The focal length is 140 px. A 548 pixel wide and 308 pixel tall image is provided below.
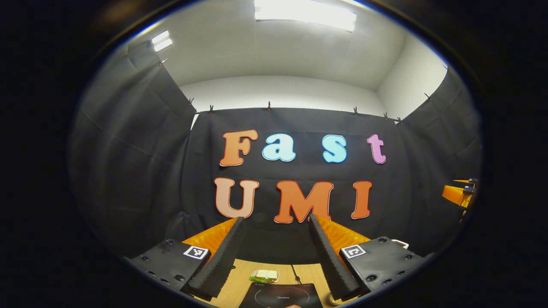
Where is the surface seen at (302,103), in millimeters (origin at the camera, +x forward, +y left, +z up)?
(2089, -478, 942)

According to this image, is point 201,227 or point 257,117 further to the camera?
point 257,117

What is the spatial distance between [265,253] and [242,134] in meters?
0.99

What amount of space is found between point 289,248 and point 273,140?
0.85 m

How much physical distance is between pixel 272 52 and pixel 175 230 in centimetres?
289.7

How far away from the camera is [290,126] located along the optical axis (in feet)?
3.39

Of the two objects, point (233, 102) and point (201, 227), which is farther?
point (233, 102)

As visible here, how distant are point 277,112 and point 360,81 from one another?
2.38 metres

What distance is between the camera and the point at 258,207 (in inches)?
30.96

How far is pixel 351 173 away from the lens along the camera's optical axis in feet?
2.56

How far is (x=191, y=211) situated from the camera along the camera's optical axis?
0.74 m

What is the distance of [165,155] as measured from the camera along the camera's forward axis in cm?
69.4

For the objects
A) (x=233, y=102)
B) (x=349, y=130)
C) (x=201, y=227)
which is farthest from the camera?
(x=233, y=102)

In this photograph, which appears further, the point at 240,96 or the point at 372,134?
the point at 240,96

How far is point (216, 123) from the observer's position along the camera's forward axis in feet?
3.71

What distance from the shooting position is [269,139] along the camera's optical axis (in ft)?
3.24

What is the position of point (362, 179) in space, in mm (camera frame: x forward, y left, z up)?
(748, -583, -187)

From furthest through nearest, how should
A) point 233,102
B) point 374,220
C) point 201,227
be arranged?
point 233,102 → point 201,227 → point 374,220

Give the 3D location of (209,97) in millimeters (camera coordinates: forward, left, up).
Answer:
(2198, 1207, 1213)

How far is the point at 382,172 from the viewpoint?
730mm

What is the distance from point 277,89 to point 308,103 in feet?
2.09

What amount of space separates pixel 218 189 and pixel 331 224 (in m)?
0.87

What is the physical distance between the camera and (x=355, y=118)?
1005 mm
